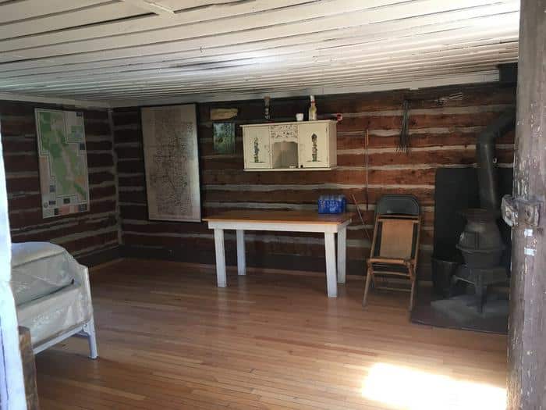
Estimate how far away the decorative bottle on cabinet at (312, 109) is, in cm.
535.9
